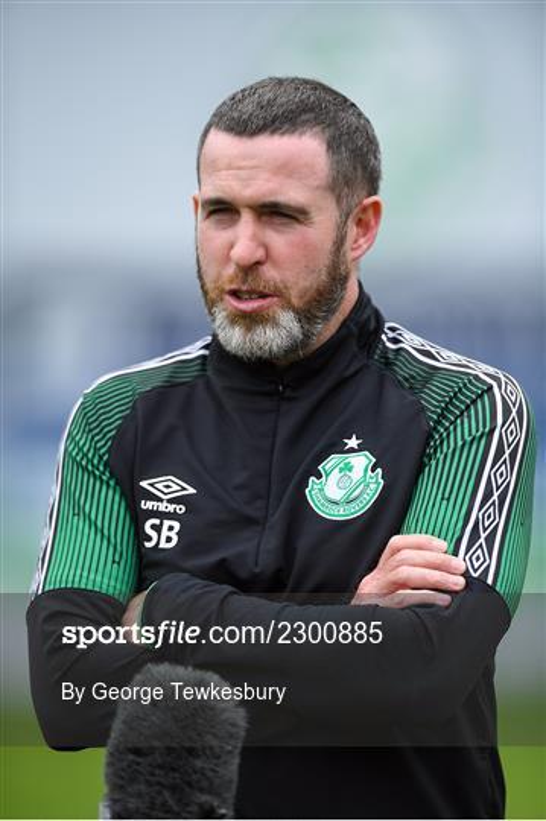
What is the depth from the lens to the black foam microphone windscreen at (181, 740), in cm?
786.7
